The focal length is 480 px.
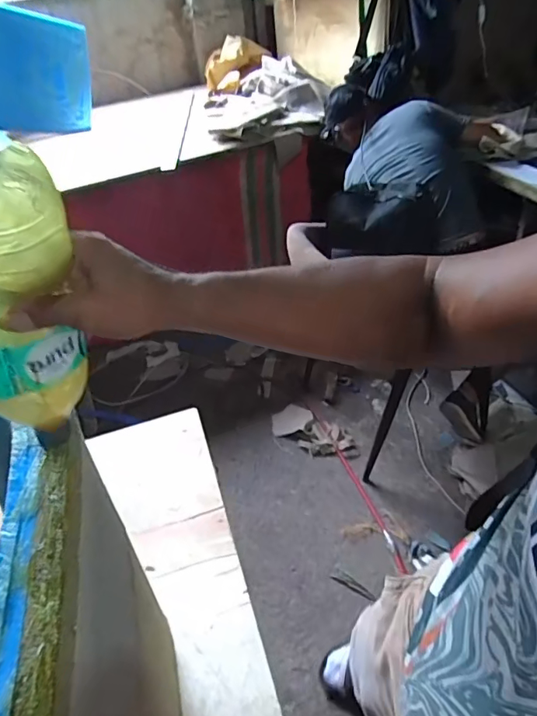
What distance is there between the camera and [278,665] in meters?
1.27

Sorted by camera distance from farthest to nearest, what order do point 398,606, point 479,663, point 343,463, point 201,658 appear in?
point 343,463 > point 201,658 > point 398,606 > point 479,663

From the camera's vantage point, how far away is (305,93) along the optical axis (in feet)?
6.77

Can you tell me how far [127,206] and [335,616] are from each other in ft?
5.22

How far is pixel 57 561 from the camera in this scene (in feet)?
1.16

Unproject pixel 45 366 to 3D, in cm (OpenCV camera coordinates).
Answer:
(-17.2, 0.6, 36.5)

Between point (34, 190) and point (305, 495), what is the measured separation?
1.47 m

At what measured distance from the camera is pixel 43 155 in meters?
2.32

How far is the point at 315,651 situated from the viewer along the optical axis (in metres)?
1.28

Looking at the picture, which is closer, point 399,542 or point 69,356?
point 69,356

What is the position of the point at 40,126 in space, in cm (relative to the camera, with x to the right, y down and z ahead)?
(-114.9, -117.5, 229.8)

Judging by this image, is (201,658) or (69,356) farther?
(201,658)

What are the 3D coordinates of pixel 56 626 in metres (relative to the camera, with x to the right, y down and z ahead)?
(-0.137, 0.172, 0.319)

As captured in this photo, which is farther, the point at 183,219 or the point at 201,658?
the point at 183,219

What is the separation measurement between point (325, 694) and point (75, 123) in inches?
102.96

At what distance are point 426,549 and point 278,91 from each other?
2.01 meters

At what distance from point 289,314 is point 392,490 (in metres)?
1.36

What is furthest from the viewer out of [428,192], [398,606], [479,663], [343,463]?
[343,463]

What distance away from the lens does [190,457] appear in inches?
44.02

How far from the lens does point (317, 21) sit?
2056 millimetres

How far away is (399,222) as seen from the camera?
143.1cm

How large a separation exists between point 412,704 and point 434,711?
0.05m

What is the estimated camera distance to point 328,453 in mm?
1720
